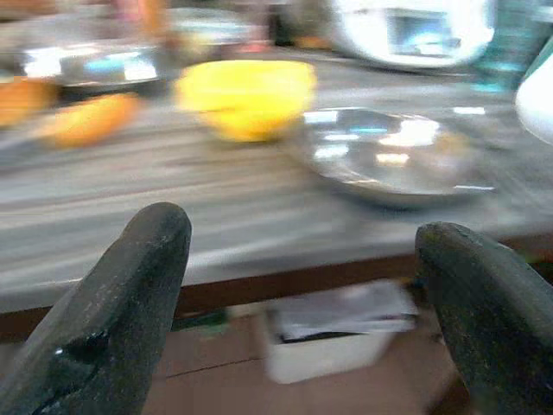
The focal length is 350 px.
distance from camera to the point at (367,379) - 898 millimetres.
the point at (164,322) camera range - 81 millimetres.
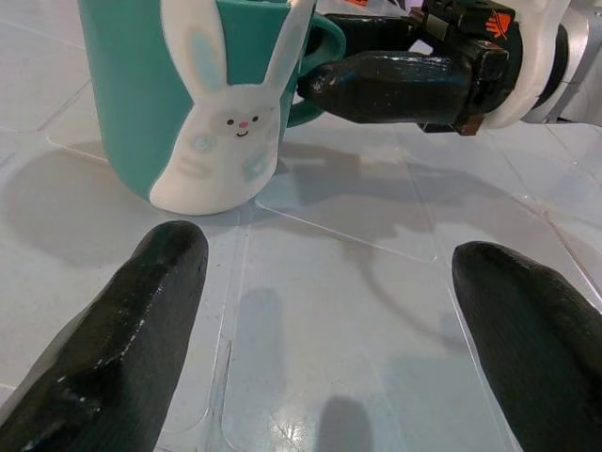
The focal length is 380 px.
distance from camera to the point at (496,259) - 86 millimetres.
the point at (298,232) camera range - 178 millimetres.
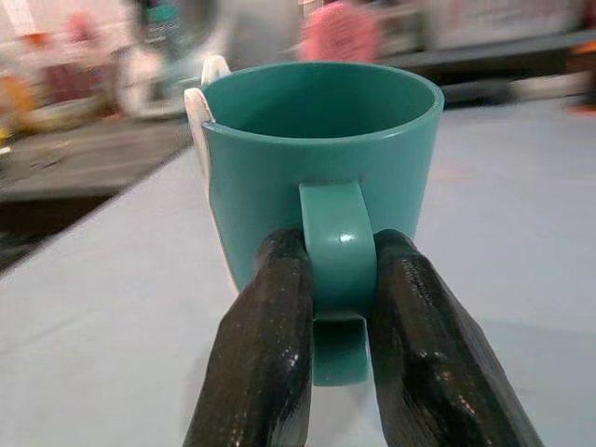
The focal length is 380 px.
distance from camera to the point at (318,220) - 84 millimetres.
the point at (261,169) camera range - 97 millimetres.
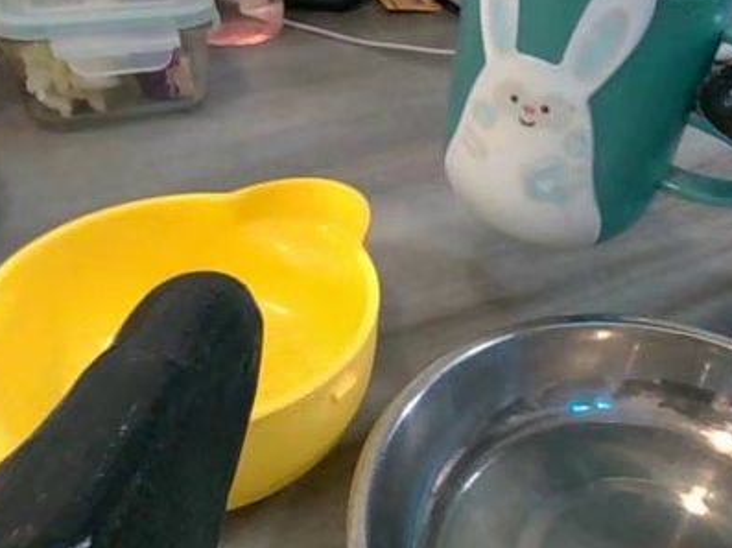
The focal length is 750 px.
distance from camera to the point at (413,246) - 320 millimetres.
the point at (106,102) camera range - 408 millimetres.
